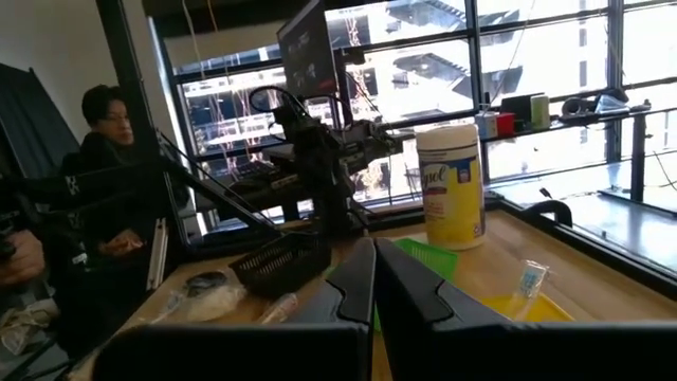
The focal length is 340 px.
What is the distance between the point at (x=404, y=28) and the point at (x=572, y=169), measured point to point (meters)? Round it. ~2.2 m
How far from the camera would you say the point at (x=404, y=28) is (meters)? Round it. That's 3.4 m.
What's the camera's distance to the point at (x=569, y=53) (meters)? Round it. Roughly 3.4 m.
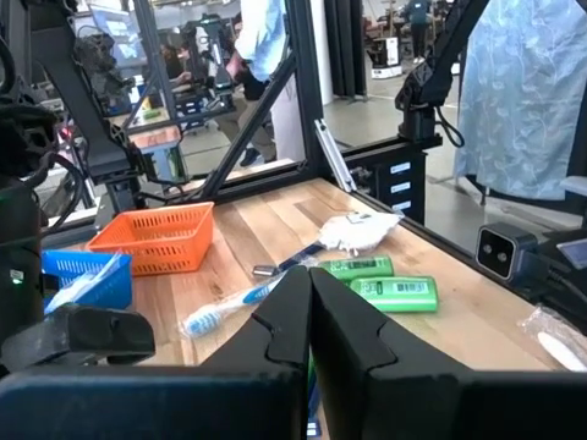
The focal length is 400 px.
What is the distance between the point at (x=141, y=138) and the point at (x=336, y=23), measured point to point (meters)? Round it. ~4.7 m
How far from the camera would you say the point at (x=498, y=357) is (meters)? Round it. That's 0.3 m.
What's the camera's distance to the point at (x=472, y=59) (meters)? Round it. Roughly 2.3 m.
